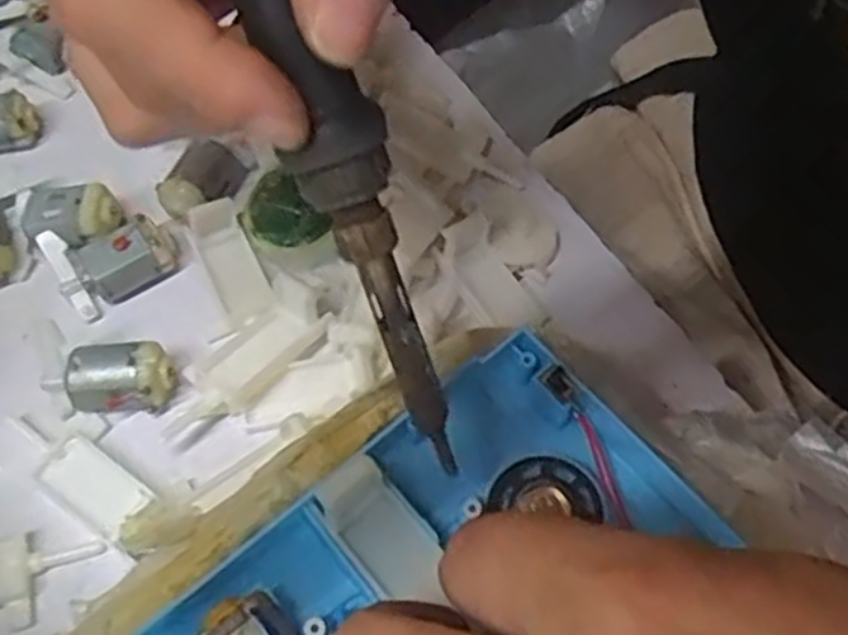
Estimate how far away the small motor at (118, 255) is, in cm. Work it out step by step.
Edge pixels: (83, 284), (173, 236)
Physical size ≈ 3.3 cm
Size in pixels = √((173 − 83)² + (284 − 236)²) = 102 px
Focal length ≈ 870 px
Depth = focal length × physical size / size in pixels = 870 × 3.3 / 102 = 28.1 cm
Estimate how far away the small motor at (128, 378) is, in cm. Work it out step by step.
Edge pixels: (62, 380), (179, 375)
Physical size ≈ 3.5 cm
Size in pixels = √((179 − 62)² + (380 − 375)²) = 117 px
Depth = focal length × physical size / size in pixels = 870 × 3.5 / 117 = 26.0 cm
